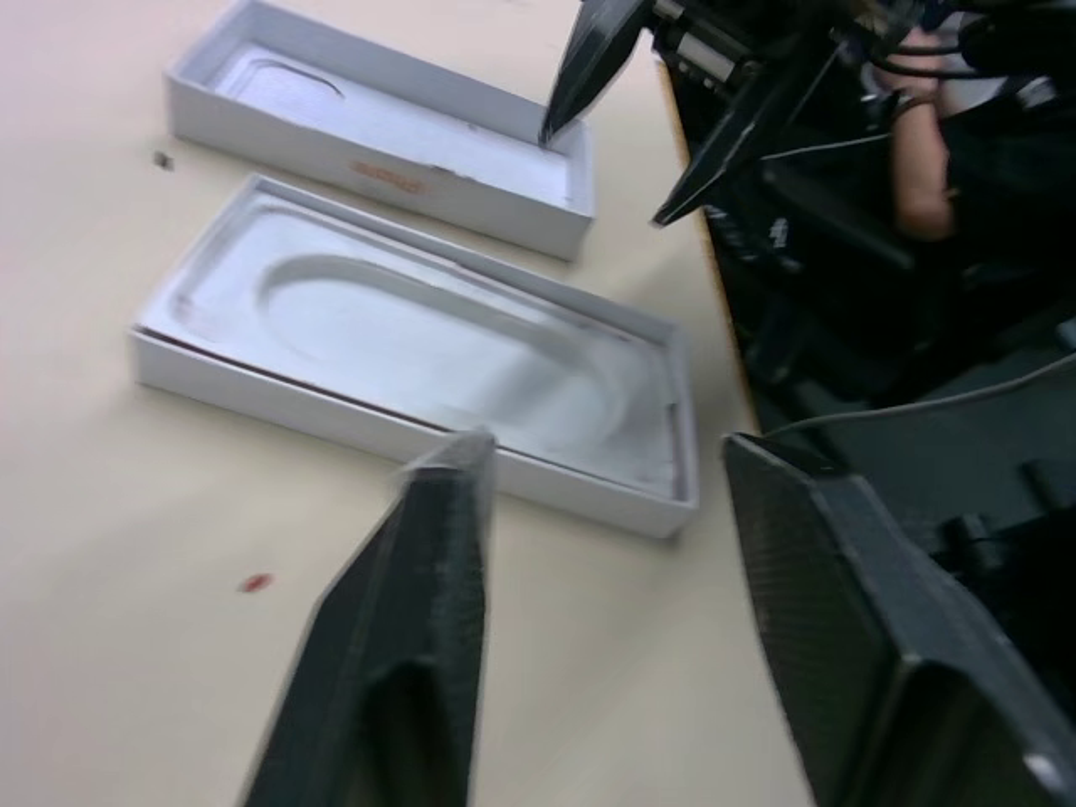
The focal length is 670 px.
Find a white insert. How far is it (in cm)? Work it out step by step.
Location: (421, 330)
Endpoints: (190, 252), (679, 422)
Size in the image = √((679 - 190)² + (422 - 252)²) = 518 px
Real size ≈ 18.0 cm
Depth = focal length × real size / size in the image = 670 × 18.0 / 518 = 23.3 cm
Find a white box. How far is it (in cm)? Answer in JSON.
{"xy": [337, 414], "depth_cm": 19.9}
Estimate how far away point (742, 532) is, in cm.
9.2
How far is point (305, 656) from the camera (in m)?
0.06
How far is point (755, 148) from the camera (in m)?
0.22
